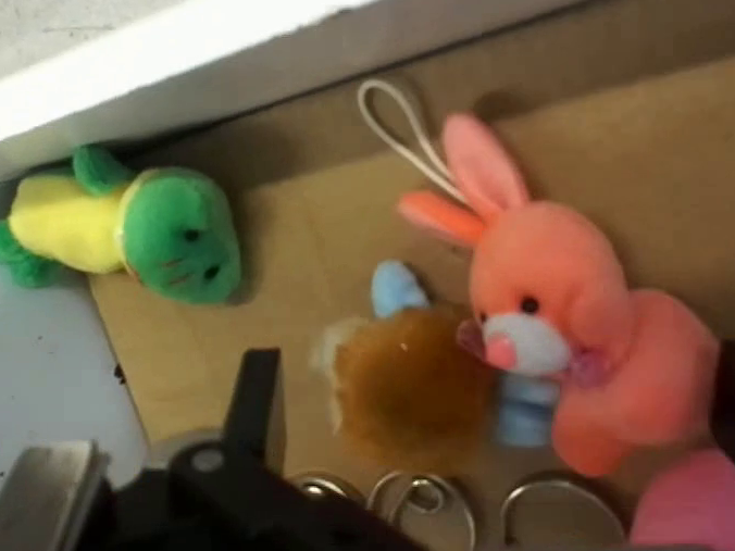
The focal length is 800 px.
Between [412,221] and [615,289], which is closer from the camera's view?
[615,289]

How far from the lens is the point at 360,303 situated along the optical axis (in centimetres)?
22.5

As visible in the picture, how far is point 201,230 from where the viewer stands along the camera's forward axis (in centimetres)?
21.6

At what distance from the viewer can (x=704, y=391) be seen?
0.173m

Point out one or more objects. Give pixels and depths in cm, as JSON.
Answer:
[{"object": "coral-pink rabbit", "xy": [638, 357], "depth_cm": 17.4}, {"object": "green-and-yellow toy", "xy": [138, 227], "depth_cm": 21.1}, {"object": "brown plush toy", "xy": [415, 390], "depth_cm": 20.2}, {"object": "white sink", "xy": [225, 42], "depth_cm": 13.9}]

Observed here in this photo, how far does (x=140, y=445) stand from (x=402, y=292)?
12.8cm

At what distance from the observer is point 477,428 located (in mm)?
208

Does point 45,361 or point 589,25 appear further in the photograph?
point 45,361

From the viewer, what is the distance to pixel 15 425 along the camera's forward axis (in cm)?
23.9

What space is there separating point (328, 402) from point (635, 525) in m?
0.093

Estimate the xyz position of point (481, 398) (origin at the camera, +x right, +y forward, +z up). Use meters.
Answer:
(0.029, 0.201, -0.031)

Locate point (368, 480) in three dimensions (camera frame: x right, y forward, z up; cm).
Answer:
(0.0, 24.3, -6.3)

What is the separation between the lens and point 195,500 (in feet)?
0.346

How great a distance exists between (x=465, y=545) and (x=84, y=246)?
0.463 ft

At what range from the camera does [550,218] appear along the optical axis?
6.99 inches

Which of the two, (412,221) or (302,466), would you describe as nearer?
(412,221)

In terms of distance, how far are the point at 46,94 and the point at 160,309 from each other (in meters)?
0.109

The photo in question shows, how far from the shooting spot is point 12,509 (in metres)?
0.100
